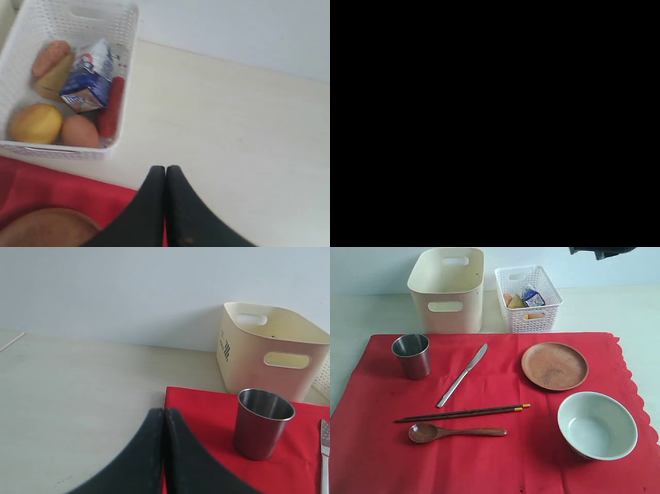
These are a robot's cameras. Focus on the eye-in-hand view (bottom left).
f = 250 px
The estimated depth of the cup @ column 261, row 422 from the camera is 329 mm.
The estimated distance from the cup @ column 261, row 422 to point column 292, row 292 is 438 mm.
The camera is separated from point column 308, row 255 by 591 mm.
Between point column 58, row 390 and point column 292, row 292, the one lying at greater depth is point column 292, row 292.
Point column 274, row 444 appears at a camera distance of 347 mm.
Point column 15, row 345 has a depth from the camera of 630 mm.
